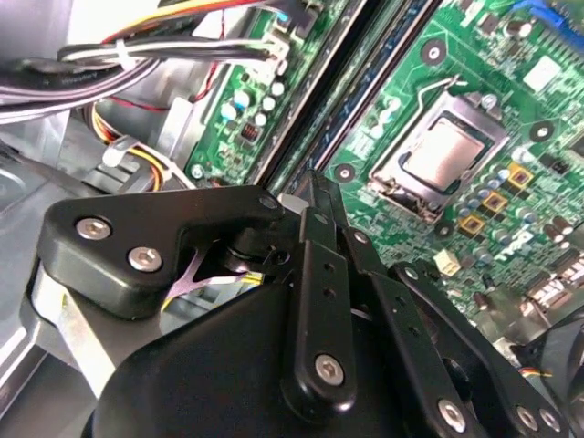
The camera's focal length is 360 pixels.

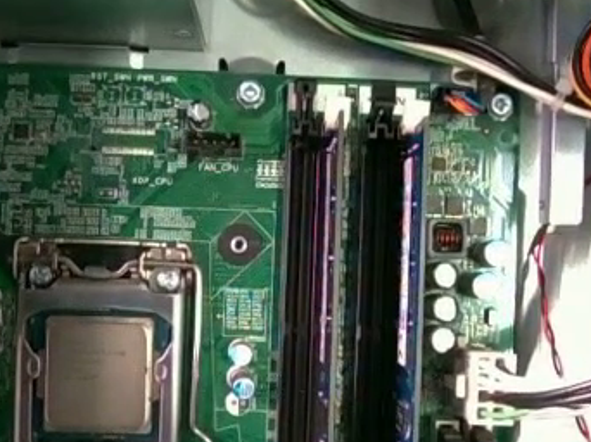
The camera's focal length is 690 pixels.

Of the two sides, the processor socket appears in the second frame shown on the left.
